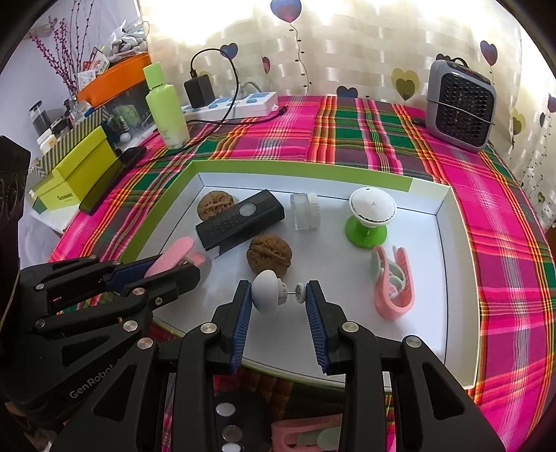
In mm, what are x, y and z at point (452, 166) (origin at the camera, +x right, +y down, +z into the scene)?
(226, -86, 194)

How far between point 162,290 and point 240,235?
68mm

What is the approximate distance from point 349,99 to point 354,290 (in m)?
0.387

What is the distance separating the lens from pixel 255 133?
0.936 ft

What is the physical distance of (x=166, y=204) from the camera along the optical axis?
17.3cm

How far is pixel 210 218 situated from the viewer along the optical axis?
0.159 meters

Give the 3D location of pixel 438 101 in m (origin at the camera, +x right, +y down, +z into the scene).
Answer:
(0.227, -0.184, 0.191)

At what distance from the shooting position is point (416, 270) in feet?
0.421

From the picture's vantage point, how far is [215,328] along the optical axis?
78mm

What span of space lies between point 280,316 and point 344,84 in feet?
1.473

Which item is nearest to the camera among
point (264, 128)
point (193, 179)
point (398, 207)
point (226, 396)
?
point (226, 396)

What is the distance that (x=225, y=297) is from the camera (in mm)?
141

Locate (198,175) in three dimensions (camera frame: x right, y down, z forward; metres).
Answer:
(-0.081, -0.060, 0.207)

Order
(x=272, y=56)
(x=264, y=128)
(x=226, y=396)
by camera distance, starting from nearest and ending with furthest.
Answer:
1. (x=226, y=396)
2. (x=264, y=128)
3. (x=272, y=56)

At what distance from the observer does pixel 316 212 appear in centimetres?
14.6

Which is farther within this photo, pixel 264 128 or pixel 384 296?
pixel 264 128

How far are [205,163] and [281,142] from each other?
10.7 cm

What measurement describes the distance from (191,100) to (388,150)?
14.62 inches

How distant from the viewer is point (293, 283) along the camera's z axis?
141 millimetres

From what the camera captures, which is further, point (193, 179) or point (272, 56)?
point (272, 56)

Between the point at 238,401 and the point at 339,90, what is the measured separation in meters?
0.491

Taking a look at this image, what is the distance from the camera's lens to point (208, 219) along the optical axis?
0.158m

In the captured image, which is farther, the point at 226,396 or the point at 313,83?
the point at 313,83
